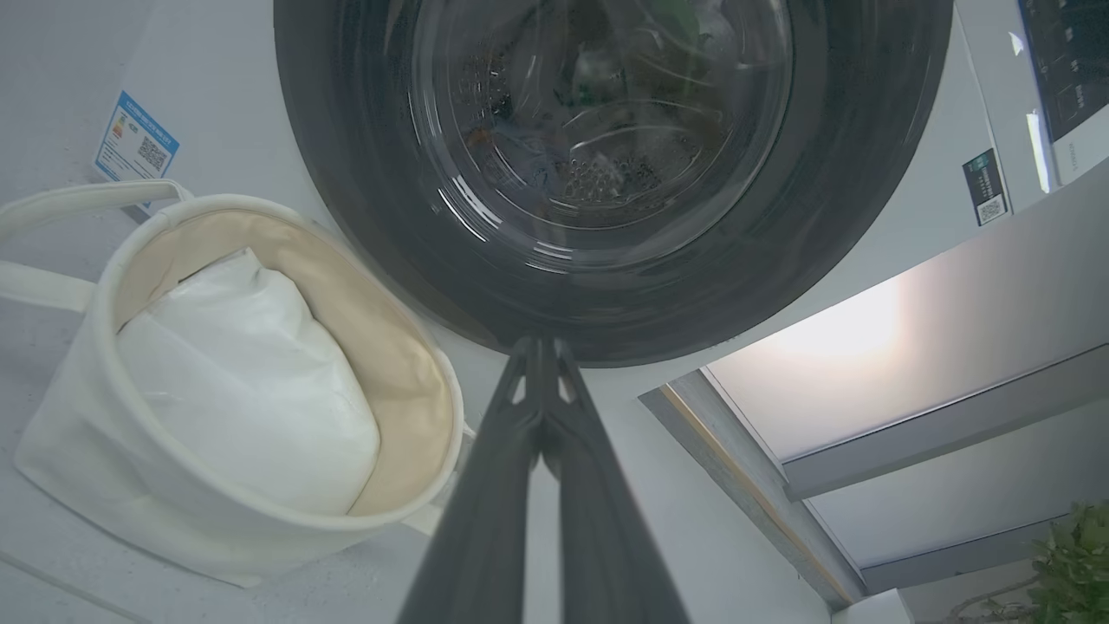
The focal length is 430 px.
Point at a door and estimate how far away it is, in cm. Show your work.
Location: (346, 190)
Edge pixels: (315, 183), (898, 183)
Size in pixels = 898 - 315 = 583 px
Real size ≈ 49.2 cm
Distance from the camera = focal length * real size / size in pixels = 430 * 49.2 / 583 = 36.3 cm
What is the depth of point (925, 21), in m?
0.273
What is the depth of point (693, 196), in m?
0.404
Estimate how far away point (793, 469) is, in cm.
203.5
